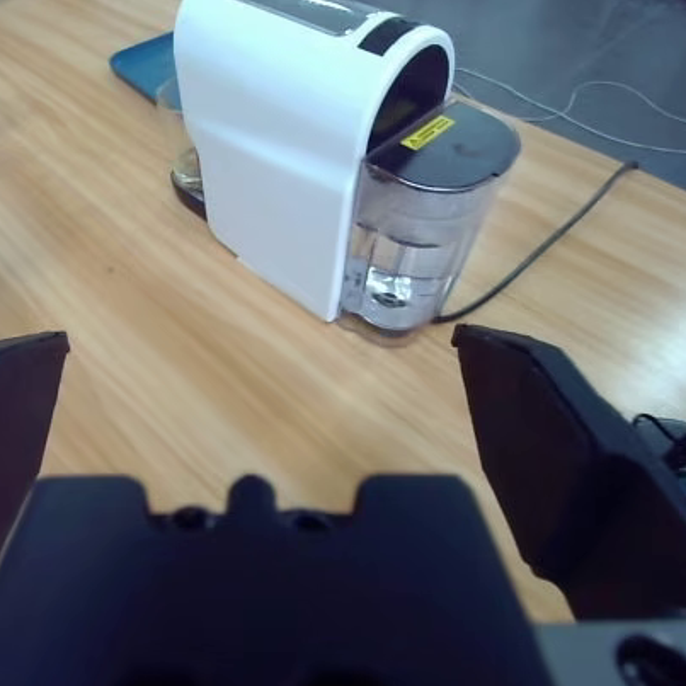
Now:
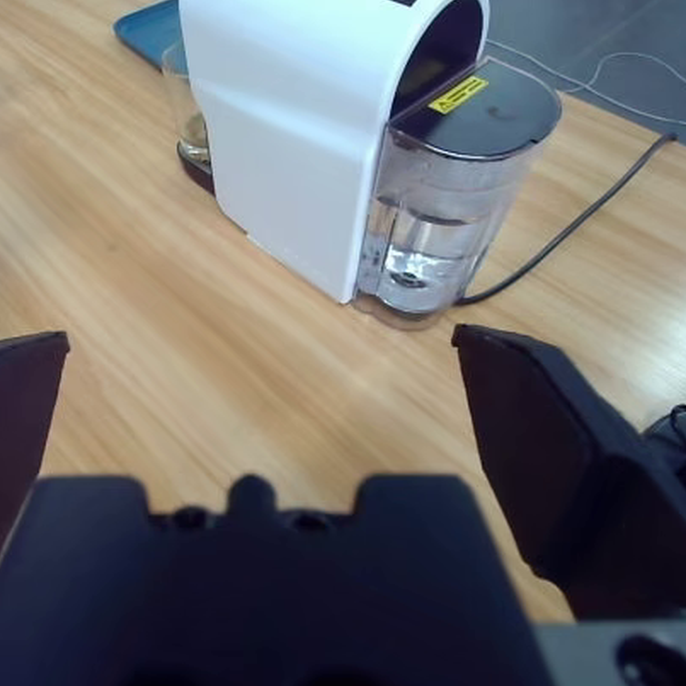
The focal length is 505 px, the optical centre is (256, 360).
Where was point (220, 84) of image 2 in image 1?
[212, 120]
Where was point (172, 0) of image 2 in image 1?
[165, 37]
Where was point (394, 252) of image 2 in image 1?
[374, 274]
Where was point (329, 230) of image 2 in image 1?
[314, 254]
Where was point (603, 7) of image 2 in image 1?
[577, 38]
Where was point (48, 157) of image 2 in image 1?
[47, 184]
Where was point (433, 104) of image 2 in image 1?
[404, 141]
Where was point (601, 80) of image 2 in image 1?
[576, 108]
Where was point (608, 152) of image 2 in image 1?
[573, 180]
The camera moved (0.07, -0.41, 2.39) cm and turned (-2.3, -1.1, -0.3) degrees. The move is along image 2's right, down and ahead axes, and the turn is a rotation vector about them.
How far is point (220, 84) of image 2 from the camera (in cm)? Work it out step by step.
Same point in image 1: (212, 120)
Lens distortion: small
With the camera's turn undone = (212, 120) rotated by (2.3, 1.1, 0.3) degrees = (222, 95)
Disparity in y = 95 - 84 = 11 px
Pixels from centre = 95 - 360 = -265 px
Depth = (focal length * move down - pixels from centre * move ahead) / disparity = (505 * (-0.41) - (-265) * 2.39) / 11 = (-207.05 - (-633.35)) / 11 = 426.3 / 11 = 38.8 cm
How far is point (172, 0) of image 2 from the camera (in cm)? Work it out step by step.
Same point in image 1: (165, 37)
Lens distortion: small
With the camera's turn undone = (165, 37) rotated by (2.3, 1.1, 0.3) degrees = (174, 8)
Disparity in y = 8 - 0 = 8 px, too small to triangulate
Depth by eye ~ 74.3 cm
